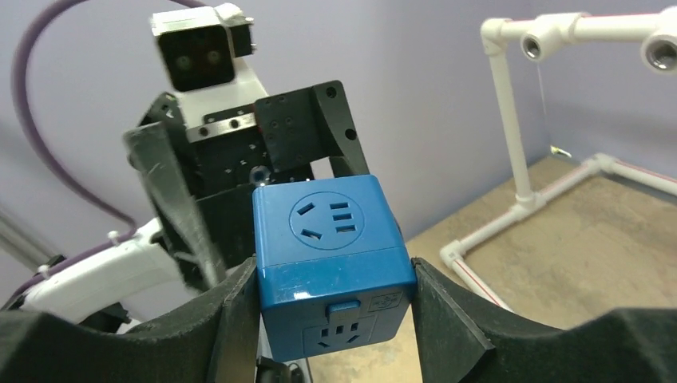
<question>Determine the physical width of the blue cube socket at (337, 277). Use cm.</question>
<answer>5.3</answer>
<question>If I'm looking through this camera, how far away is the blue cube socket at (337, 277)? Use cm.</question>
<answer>11.8</answer>
